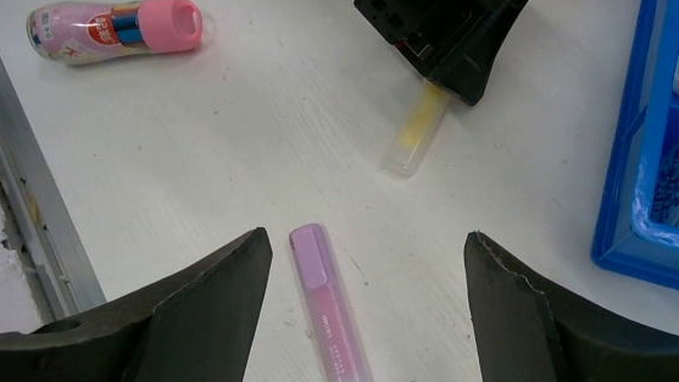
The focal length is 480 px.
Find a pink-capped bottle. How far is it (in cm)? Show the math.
Pixel: (73, 33)
Edge pixels: (28, 35), (201, 26)
Apparent span = sqrt((201 - 28)**2 + (35 - 26)**2) = 173 px
Actual span ~ 13.5 cm
Depth = focal length * actual span / apparent span = 480 * 13.5 / 173 = 37.5 cm
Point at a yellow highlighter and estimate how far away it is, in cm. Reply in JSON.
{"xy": [408, 147], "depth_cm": 34.6}
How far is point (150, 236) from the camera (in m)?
0.345
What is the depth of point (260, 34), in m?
0.403
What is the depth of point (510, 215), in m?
0.319
